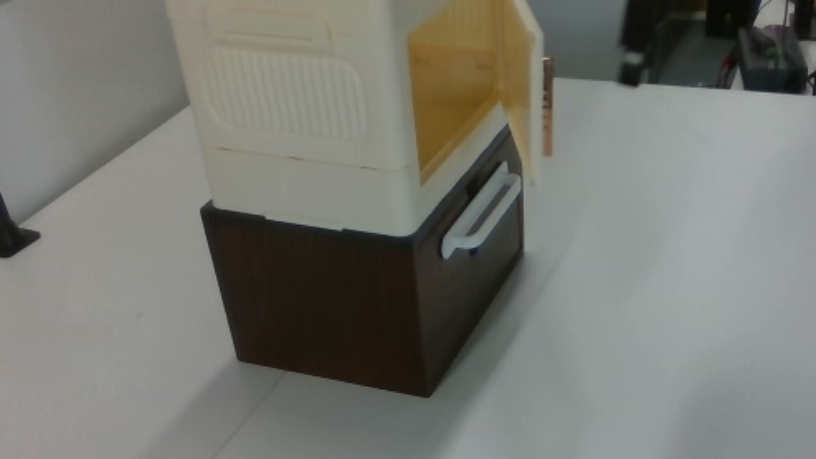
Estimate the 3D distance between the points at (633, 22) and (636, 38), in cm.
1.9
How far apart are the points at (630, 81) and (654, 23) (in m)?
0.059
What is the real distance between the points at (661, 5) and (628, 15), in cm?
4.4
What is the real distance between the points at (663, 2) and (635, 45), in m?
0.048
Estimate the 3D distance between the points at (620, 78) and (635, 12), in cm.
8.0
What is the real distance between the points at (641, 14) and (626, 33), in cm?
2.3
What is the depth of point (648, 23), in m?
0.919
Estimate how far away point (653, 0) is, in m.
0.902
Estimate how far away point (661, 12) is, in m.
0.943
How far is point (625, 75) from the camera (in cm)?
97.7
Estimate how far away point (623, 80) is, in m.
0.982
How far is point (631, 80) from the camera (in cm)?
97.8
